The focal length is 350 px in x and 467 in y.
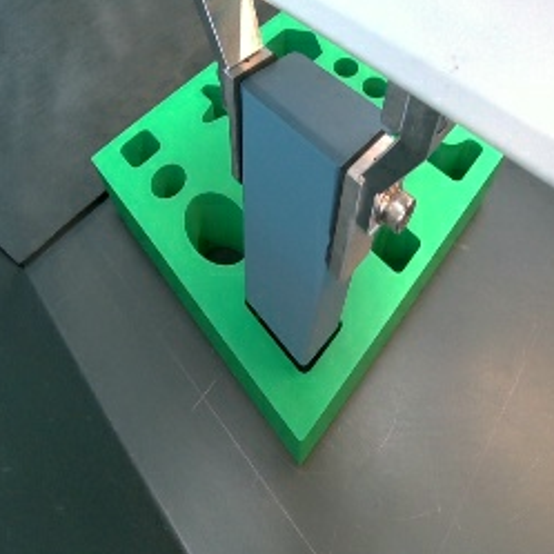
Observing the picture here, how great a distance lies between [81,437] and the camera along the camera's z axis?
20.3 cm

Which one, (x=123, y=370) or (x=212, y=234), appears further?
(x=212, y=234)

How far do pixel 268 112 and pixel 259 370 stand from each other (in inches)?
4.29

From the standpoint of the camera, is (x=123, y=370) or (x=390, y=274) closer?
(x=390, y=274)

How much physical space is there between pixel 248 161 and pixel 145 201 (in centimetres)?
13.3

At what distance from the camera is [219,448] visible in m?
0.226

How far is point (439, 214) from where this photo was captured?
0.234 metres

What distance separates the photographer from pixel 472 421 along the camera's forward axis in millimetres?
226

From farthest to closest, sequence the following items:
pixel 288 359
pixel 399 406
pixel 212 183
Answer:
1. pixel 212 183
2. pixel 399 406
3. pixel 288 359

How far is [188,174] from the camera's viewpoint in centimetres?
26.0

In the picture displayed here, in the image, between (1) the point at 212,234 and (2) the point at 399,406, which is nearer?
(2) the point at 399,406

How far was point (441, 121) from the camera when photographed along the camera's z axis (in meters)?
0.091

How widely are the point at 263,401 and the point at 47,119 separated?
0.853 feet

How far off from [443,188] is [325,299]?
0.138m

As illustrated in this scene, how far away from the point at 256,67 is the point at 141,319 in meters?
0.184

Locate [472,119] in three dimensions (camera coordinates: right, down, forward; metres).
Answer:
(0.038, -0.023, 0.067)

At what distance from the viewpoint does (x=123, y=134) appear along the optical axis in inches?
11.13

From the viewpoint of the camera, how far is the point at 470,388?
0.235 meters

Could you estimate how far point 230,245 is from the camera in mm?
288

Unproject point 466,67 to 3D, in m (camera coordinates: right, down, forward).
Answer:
(0.035, -0.029, 0.064)

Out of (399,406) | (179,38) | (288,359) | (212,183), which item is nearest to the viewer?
(288,359)

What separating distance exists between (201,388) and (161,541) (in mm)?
74

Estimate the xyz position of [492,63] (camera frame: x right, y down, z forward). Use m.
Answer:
(0.039, -0.029, 0.062)
